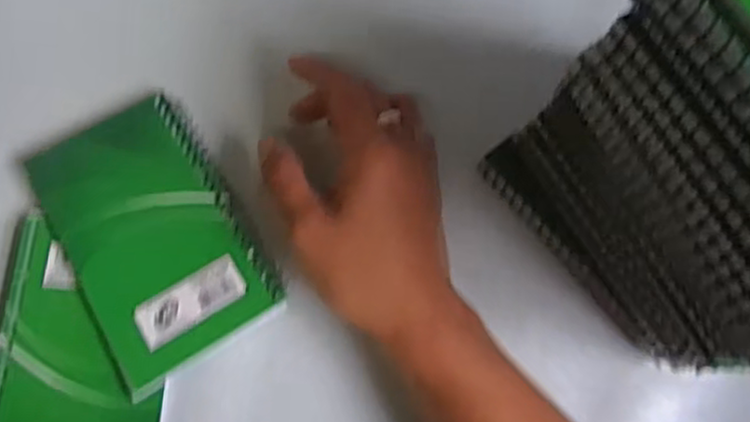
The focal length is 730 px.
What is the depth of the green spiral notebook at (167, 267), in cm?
35.7
